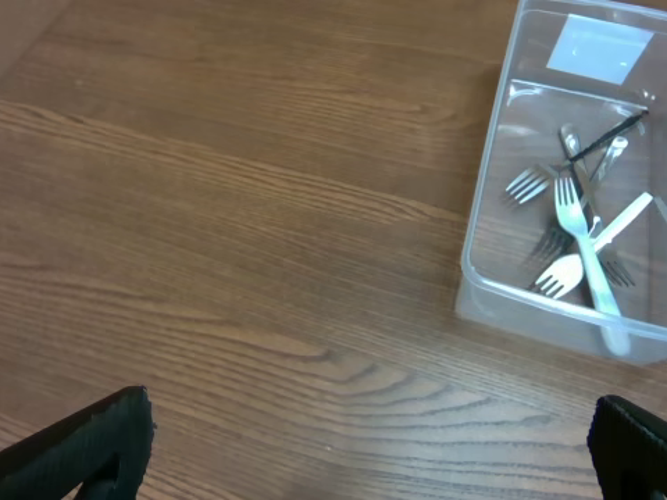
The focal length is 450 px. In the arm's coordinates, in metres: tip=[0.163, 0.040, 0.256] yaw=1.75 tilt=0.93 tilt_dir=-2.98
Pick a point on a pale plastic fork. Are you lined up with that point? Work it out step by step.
Pale plastic fork: at (569, 209)
Where the gripper would land if lowered straight down: (363, 460)
Gap right in the picture: about 0.184 m
Gap up in the picture: about 0.208 m
Picture right, in the arm's axes = (cos(yaw), sin(yaw)) = (cos(1.75), sin(1.75)) = (-0.178, 0.984)
Picture up, in the arm's axes = (-sin(yaw), cos(yaw)) = (-0.984, -0.178)
Move = gap right * picture right + gap up * picture up = 0.184 * (-0.178, 0.984) + 0.208 * (-0.984, -0.178) = (-0.237, 0.144) m
Target = tip + move = (0.163, 0.040) + (-0.237, 0.144) = (-0.074, 0.184) m
Distance to move = sqrt((-0.237)^2 + 0.144^2) = 0.277 m
Lined up (within 0.02 m)? 0.277 >= 0.02, so no
